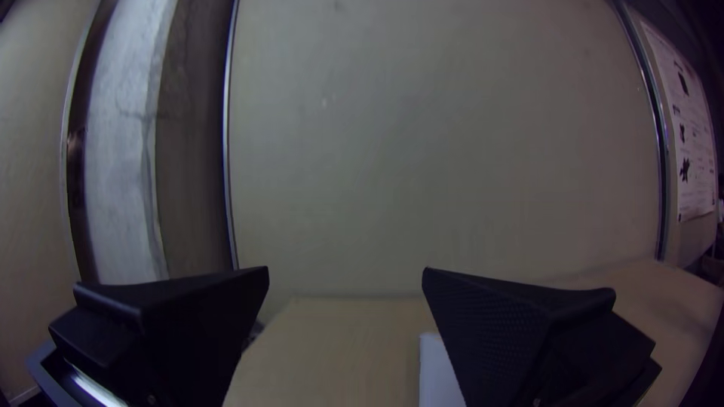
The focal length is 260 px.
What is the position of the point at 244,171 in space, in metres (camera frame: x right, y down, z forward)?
(-0.258, -0.091, 0.632)

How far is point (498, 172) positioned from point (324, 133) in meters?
0.418

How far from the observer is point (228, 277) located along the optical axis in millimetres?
74

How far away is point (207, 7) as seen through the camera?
0.512 m

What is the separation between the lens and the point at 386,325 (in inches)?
17.51

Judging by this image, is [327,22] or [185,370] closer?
[185,370]

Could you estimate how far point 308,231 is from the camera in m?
0.617

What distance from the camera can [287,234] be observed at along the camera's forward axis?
62.8cm

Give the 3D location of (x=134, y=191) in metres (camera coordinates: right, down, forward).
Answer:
(-0.523, -0.037, 0.489)

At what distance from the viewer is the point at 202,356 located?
54 millimetres

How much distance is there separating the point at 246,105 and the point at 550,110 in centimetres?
79.6

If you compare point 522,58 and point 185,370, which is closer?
point 185,370

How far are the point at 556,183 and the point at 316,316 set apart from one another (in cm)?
65.5

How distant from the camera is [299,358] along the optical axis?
1.172 ft

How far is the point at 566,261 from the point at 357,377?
617 mm

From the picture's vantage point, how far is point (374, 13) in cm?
53.3

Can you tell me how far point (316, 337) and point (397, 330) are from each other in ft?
0.472

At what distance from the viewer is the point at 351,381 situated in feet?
0.986

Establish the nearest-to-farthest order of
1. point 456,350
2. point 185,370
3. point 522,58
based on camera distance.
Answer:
point 185,370, point 456,350, point 522,58

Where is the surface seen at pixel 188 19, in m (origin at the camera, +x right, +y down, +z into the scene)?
(-0.424, -0.505, 0.467)

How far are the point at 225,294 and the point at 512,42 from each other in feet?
2.559

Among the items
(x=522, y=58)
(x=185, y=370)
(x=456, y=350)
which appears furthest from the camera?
(x=522, y=58)
